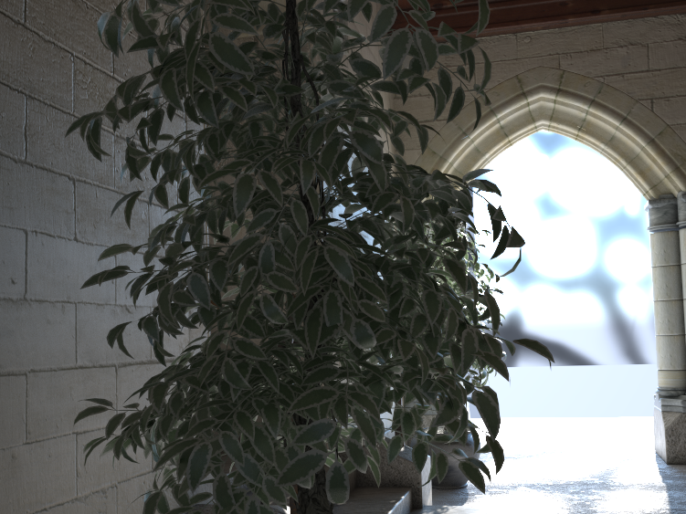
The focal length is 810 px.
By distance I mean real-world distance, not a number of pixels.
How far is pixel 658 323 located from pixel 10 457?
189 inches

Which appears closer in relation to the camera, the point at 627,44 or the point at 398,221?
the point at 398,221

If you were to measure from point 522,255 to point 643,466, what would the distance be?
8.60ft

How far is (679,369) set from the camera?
531 centimetres

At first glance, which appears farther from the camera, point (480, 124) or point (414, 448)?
point (480, 124)

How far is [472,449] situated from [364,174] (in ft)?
11.7

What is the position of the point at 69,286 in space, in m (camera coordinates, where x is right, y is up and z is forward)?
(-0.58, -0.06, 1.72)

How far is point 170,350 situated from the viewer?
7.07 ft

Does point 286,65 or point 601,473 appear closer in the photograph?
point 286,65

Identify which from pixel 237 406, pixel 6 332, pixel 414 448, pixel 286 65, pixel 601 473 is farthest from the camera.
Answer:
pixel 601 473

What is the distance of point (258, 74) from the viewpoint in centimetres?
132

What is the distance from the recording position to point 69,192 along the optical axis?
174cm

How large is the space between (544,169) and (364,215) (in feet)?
20.2

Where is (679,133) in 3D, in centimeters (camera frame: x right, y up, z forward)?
(220, 81, 533)

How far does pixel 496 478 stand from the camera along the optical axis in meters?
4.81

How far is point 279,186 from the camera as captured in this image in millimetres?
1127

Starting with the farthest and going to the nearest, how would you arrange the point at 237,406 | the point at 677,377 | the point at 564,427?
the point at 564,427 > the point at 677,377 > the point at 237,406

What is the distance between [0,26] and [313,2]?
0.69m

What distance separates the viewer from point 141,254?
203 centimetres

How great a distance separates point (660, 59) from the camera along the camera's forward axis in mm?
5397

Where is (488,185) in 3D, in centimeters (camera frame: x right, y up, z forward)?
(24, 12, 132)

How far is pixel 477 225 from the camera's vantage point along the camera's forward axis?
24.5 feet

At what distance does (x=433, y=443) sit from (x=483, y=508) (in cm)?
58
